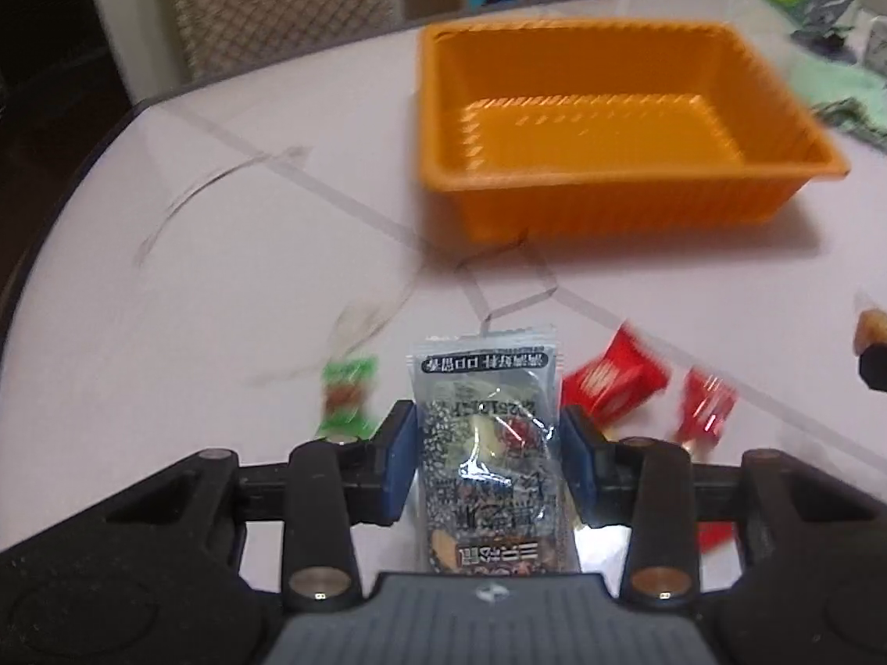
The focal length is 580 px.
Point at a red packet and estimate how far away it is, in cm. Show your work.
Position in the image: (613, 384)
Endpoints: (592, 361), (634, 408)
Apparent size = sqrt((634 - 592)**2 + (408 - 361)**2) = 63 px
True size ~ 3.2 cm
Distance = focal length * true size / apparent size = 580 * 3.2 / 63 = 29.5 cm
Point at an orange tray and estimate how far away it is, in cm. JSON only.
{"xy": [552, 126], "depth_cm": 46.1}
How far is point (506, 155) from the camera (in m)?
0.436
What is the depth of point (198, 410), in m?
0.296
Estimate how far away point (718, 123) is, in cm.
46.5
